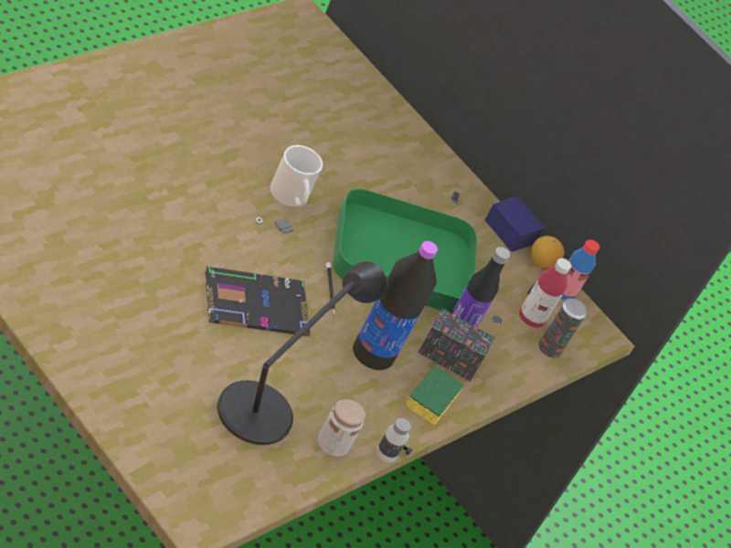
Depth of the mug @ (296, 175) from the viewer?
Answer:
4.0 m
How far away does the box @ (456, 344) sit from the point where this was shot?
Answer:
3.8 m
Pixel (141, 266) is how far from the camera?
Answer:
3.8 m
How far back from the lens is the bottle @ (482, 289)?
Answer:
3.8 m
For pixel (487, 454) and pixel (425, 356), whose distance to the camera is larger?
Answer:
Pixel (487, 454)
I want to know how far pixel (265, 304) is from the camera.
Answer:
3.8 m
